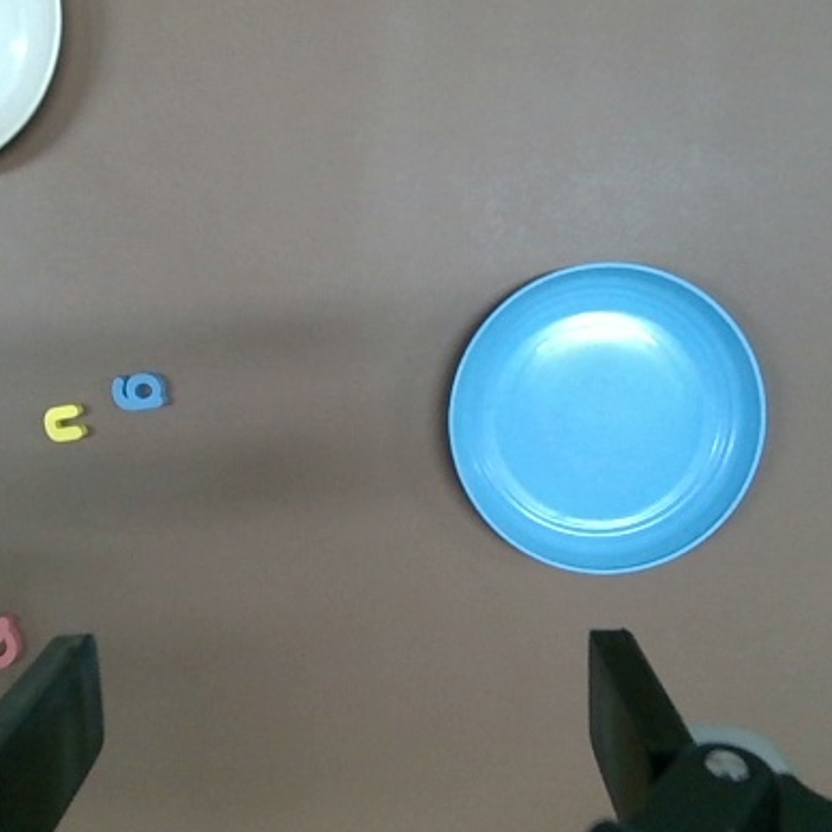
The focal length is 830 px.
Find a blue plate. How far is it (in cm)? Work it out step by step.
Position in the image: (607, 412)
Opposite edges: (449, 418), (764, 418)
Span in pixels = 764 - 449 = 315 px
True span ≈ 19.6 cm
Distance = focal length · true span / span in pixels = 830 · 19.6 / 315 = 51.6 cm
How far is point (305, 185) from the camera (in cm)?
53.3
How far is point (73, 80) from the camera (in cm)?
53.1
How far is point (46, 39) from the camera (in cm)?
51.4
